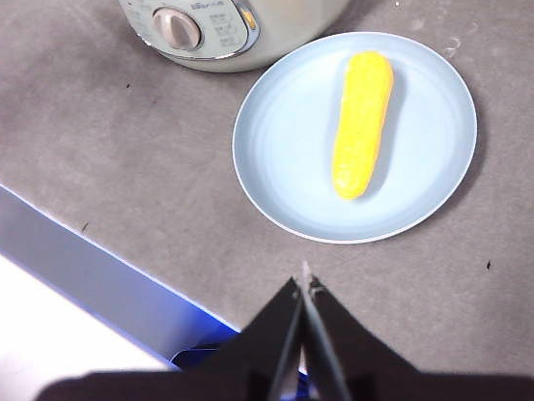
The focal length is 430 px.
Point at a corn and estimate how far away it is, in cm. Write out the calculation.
Pixel: (368, 82)
Edges: (344, 197), (374, 52)
Size in pixels = √((374 - 344)² + (197 - 52)²) = 148 px
Physical size ≈ 12.6 cm
Depth = focal length × physical size / size in pixels = 430 × 12.6 / 148 = 36.6 cm
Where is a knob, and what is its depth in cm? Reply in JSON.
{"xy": [173, 24], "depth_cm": 35.5}
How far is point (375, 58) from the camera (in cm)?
36.1
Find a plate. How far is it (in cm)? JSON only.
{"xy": [289, 114], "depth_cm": 40.1}
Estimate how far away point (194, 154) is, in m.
0.412
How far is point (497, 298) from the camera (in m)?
0.308
